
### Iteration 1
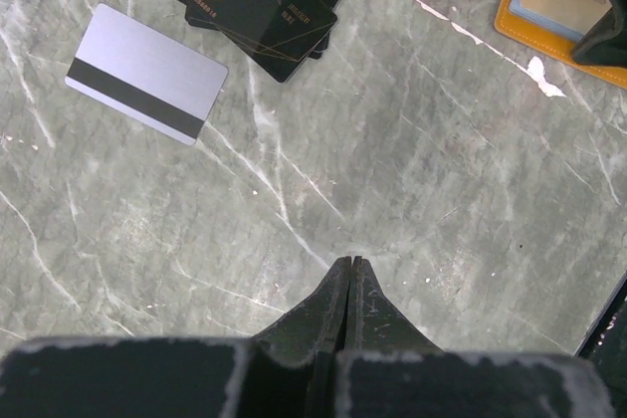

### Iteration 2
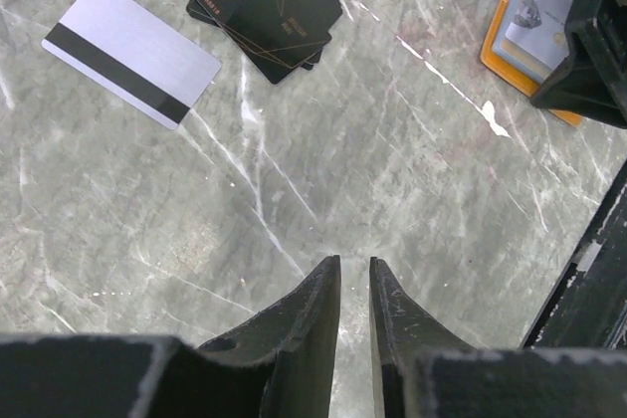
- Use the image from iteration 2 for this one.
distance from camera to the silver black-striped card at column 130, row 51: 26.0 centimeters
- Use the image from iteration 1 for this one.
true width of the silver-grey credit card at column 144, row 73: 5.3 centimeters
